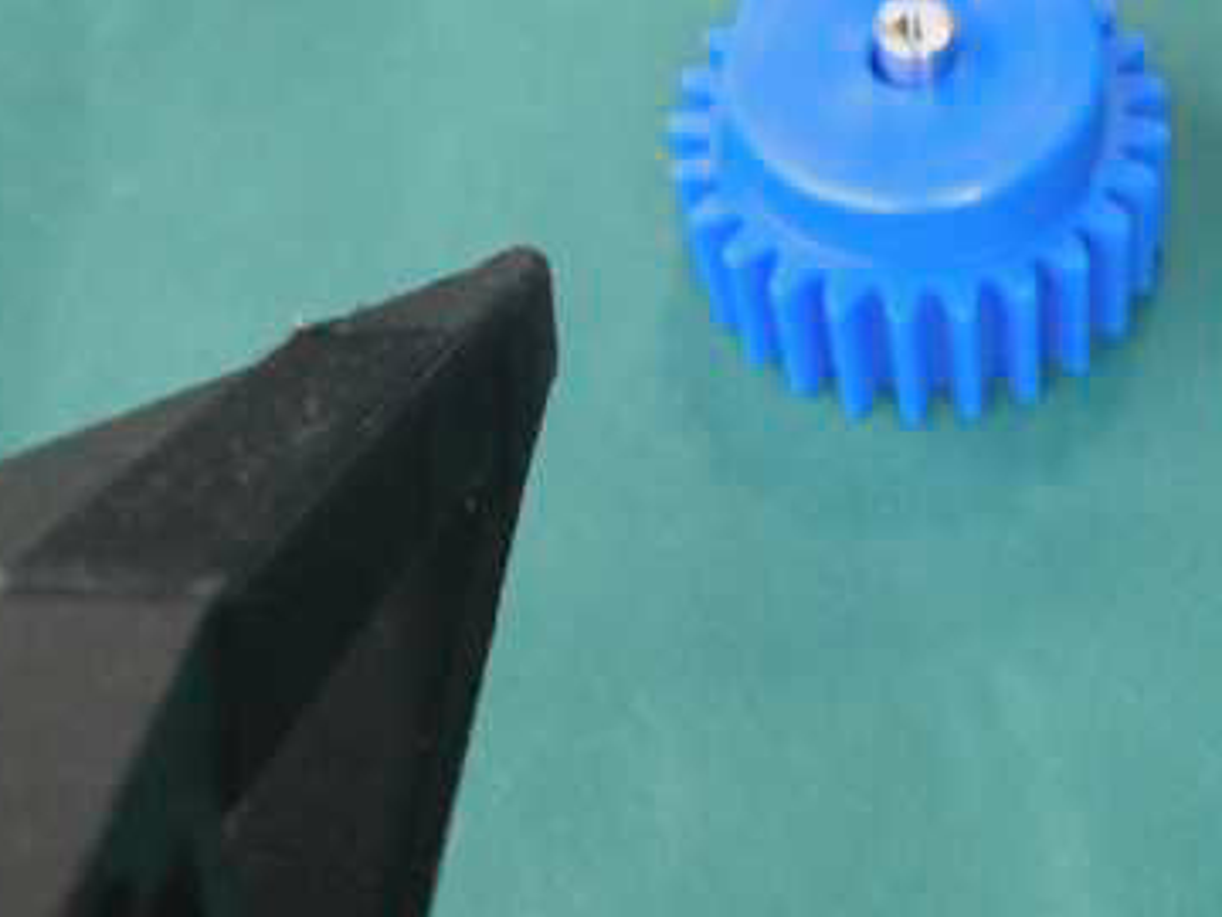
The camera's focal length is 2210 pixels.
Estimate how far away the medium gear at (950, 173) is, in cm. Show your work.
Actual size ≈ 7.7 cm
Edges: (673, 173), (1165, 173)
Size in pixels = 1165 - 673 = 492 px
Distance = focal length * actual size / size in pixels = 2210 * 7.7 / 492 = 34.6 cm
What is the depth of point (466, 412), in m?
0.132
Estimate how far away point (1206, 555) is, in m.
0.334
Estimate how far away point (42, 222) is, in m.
0.385
